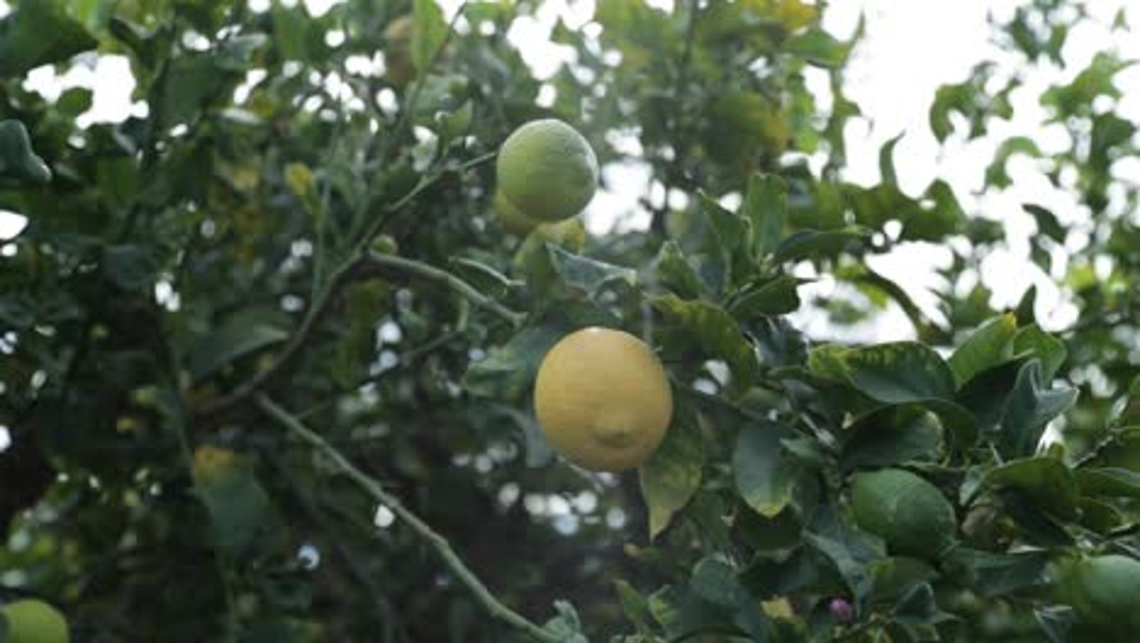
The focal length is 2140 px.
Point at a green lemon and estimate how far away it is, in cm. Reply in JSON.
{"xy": [902, 512], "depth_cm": 103.2}
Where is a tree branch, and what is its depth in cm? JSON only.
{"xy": [330, 300], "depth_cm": 139.1}
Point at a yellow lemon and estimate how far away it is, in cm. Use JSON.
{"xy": [602, 400], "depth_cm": 109.3}
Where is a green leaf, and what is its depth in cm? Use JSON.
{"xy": [887, 371], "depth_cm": 107.0}
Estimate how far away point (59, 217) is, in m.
1.346
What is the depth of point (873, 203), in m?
1.455
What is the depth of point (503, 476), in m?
1.706
